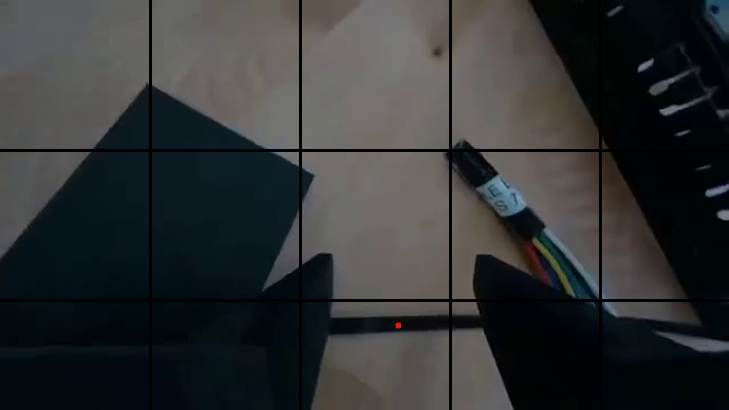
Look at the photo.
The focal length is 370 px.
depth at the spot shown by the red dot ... 11 cm
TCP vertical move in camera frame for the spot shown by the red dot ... down
